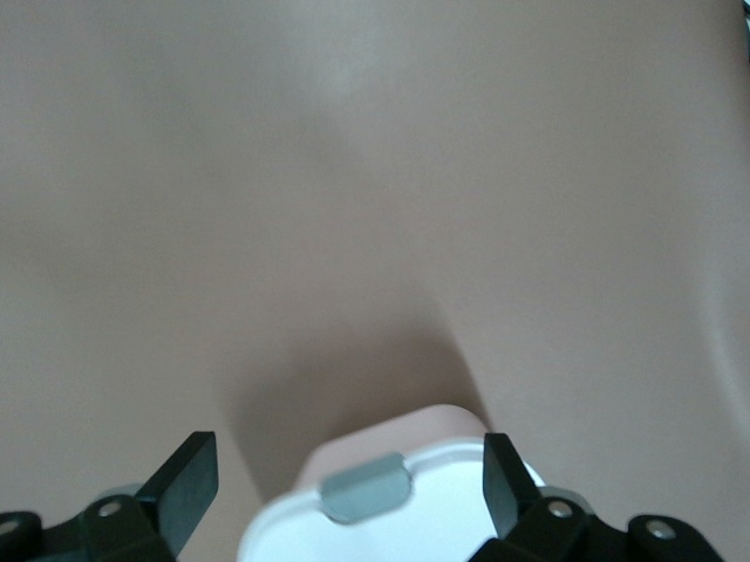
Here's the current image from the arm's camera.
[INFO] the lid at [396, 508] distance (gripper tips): 18 cm
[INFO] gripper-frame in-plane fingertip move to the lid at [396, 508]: 2 cm to the right and 11 cm down
